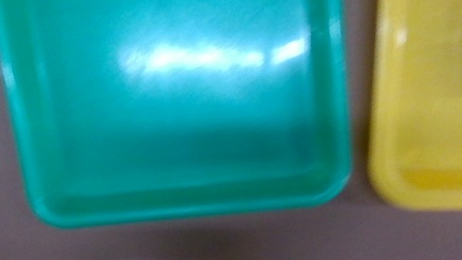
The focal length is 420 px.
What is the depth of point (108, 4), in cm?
31.7
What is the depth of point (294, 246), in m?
0.345
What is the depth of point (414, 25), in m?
0.297
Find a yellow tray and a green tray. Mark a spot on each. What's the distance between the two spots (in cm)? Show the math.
Yellow tray: at (445, 164), depth ≈ 31.7 cm
Green tray: at (176, 67), depth ≈ 32.2 cm
Gap across the image ≈ 22.1 cm
Depth gap = 32.2 − 31.7 = 0.5 cm
Total distance = √(gap across the image² + depth gap²) = √(22.1² + 0.5²) = 22.1 cm
